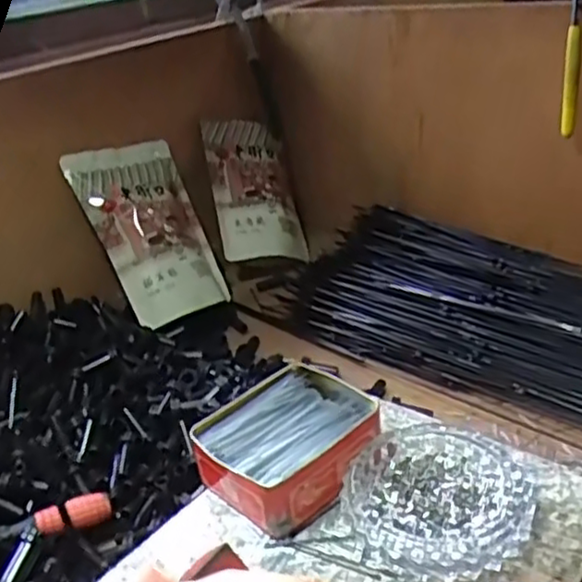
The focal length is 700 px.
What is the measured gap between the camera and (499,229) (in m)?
1.01

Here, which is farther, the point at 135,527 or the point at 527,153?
the point at 527,153

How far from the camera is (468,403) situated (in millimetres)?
621

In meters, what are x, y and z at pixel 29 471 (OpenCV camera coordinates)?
(-0.204, 0.140, 0.545)

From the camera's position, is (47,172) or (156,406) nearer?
(156,406)

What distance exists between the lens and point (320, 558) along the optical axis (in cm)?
47.1

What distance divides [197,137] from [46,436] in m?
0.44

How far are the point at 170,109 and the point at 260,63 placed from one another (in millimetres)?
160

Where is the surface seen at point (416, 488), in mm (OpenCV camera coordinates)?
(90, 142, 501)

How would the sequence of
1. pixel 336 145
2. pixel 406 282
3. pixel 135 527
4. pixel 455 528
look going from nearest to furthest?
pixel 455 528
pixel 135 527
pixel 406 282
pixel 336 145

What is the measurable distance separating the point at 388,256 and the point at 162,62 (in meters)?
0.36

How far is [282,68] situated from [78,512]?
25.32 inches

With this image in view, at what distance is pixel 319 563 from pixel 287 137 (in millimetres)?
674

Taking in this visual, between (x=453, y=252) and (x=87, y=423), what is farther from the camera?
(x=453, y=252)

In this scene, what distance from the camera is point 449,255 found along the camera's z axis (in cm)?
81.2

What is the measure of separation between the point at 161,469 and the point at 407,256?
41.0cm

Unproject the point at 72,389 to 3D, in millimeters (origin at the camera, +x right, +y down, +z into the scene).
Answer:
(-203, 91, 651)

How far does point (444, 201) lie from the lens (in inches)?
39.74

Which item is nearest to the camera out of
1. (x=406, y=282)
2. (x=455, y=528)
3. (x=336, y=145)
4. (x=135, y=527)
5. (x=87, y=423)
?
(x=455, y=528)

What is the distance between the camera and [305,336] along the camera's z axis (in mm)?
769

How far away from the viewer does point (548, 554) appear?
44.9cm

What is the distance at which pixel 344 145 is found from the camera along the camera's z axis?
0.99 metres

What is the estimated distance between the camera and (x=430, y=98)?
2.683 ft
